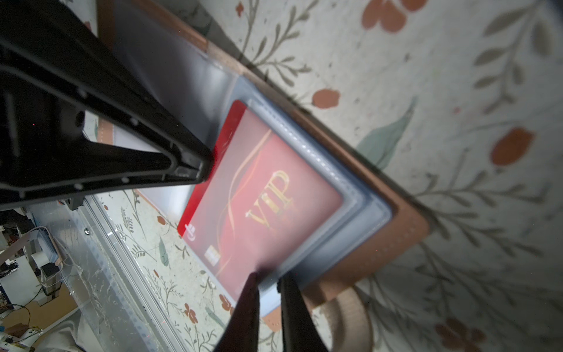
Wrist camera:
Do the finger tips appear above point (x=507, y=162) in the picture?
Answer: Nope.
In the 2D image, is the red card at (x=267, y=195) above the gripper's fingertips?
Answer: Yep.
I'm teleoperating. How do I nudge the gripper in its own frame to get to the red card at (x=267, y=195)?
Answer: Left: 0.1 cm, up: 4.3 cm and forward: 0.7 cm.
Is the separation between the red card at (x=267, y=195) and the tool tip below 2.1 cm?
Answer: Nope.
